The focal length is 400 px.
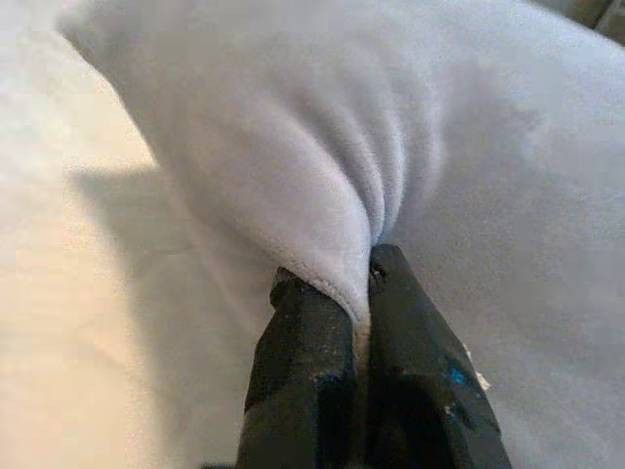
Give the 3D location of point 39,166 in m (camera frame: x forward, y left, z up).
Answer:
(0.361, 0.253, 0.063)

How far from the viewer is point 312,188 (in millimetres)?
80

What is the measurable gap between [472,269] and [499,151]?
0.107 ft

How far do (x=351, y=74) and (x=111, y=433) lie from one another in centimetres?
22.6

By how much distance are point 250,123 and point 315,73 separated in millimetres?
21

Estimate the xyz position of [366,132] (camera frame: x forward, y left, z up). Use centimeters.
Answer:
(9.2, -1.1, 2.4)

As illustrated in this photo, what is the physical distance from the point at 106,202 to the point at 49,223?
48mm

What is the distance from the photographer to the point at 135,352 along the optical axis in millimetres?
255

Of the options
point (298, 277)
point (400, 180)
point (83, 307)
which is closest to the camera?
point (298, 277)

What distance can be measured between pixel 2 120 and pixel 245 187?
1.440 ft

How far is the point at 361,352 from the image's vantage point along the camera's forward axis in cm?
6.7

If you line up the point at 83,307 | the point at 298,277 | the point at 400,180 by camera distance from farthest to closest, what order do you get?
the point at 83,307 > the point at 400,180 > the point at 298,277

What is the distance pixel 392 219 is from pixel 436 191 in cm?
1.7

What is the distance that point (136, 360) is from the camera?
0.823 feet

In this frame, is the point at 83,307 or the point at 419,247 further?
the point at 83,307

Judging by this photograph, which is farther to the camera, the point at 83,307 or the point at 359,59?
the point at 83,307

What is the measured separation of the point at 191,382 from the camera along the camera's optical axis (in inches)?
9.85

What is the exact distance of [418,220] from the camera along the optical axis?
0.100 meters

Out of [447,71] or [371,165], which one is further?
[447,71]

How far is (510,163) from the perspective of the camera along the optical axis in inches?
4.12

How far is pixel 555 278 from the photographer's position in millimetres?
95

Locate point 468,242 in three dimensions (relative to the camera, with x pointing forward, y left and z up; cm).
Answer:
(10.1, -3.8, -0.2)

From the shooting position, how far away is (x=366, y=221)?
0.270 feet
